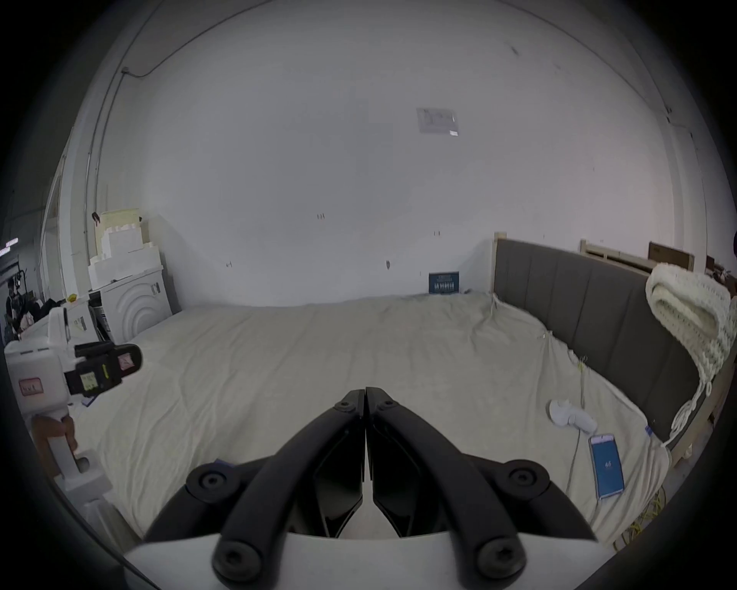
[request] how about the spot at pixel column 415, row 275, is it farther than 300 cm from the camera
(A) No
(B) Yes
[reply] A
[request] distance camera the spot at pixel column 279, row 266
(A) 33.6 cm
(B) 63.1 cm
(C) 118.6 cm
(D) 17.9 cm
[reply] C
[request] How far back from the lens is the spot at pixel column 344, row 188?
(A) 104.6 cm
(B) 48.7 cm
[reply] A
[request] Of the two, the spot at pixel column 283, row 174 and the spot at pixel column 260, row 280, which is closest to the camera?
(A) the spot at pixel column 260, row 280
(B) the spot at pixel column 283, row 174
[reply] B
